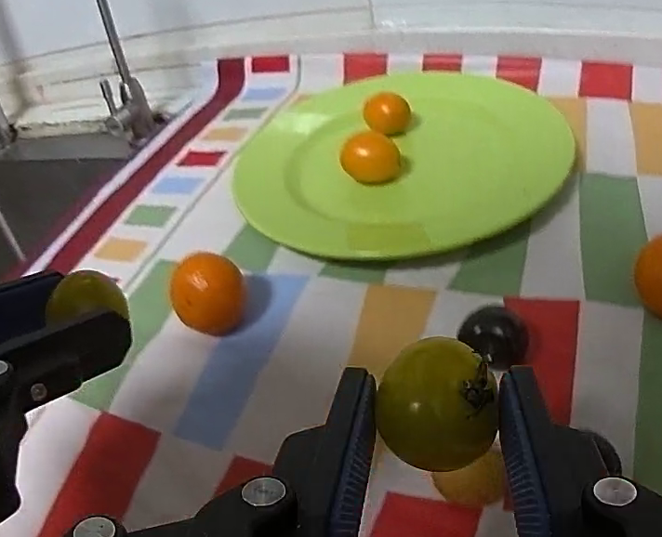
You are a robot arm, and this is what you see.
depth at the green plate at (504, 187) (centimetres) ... 31
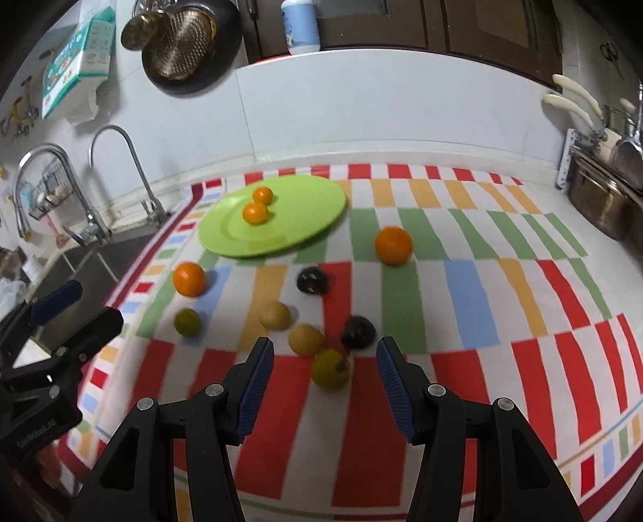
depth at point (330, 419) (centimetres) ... 15
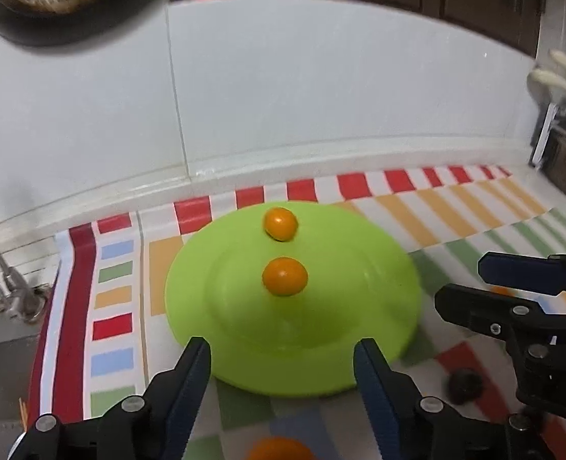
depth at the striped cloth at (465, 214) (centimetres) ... 38
